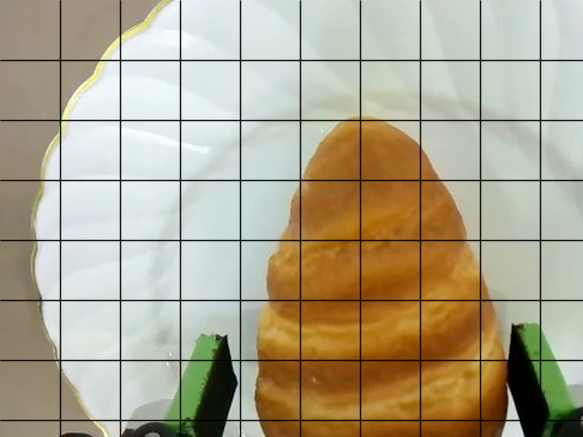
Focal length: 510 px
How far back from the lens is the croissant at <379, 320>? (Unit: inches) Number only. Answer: 4.1
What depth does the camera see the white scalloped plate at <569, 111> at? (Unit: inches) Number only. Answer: 4.3
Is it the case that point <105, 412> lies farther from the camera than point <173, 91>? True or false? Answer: True
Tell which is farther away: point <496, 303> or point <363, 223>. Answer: point <496, 303>
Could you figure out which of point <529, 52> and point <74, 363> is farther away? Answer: point <74, 363>
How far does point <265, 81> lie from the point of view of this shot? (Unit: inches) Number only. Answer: 4.7
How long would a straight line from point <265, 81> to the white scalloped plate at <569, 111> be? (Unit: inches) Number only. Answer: 3.0
